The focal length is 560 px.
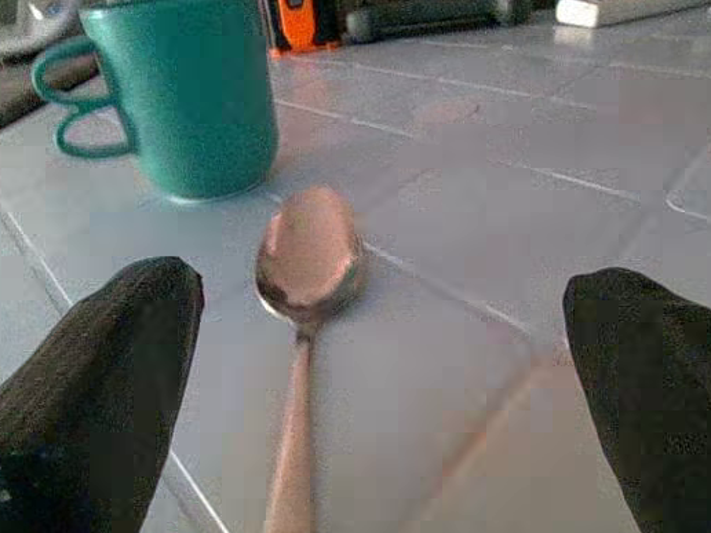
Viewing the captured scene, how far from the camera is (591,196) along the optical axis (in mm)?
244

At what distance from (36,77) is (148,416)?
0.22 m

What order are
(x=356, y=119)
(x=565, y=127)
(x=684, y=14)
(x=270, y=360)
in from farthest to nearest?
(x=684, y=14), (x=356, y=119), (x=565, y=127), (x=270, y=360)

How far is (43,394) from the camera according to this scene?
0.199 feet

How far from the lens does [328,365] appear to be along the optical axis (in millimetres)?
167

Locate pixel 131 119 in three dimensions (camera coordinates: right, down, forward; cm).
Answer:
(-10.3, -6.7, 25.5)

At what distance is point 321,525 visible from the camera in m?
0.12

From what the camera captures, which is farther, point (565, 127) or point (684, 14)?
point (684, 14)

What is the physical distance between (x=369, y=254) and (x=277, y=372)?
72mm

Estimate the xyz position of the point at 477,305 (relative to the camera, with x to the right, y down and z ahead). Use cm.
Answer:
(4.0, 1.3, 18.6)

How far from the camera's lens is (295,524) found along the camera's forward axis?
0.403 ft

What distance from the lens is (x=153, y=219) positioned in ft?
0.89

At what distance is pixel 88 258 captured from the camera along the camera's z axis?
246 millimetres

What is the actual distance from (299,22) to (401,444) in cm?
54.3

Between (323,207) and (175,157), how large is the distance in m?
0.09

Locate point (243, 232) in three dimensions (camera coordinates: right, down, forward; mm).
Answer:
(-50, -15, 249)

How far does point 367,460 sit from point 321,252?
8.2 cm

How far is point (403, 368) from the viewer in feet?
0.54

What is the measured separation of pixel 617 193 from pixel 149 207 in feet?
0.74

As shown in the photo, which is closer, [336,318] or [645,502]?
[645,502]

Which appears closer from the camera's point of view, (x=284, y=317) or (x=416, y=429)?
(x=416, y=429)

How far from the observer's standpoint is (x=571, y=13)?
56.9 centimetres

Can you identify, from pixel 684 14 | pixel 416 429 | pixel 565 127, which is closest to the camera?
pixel 416 429
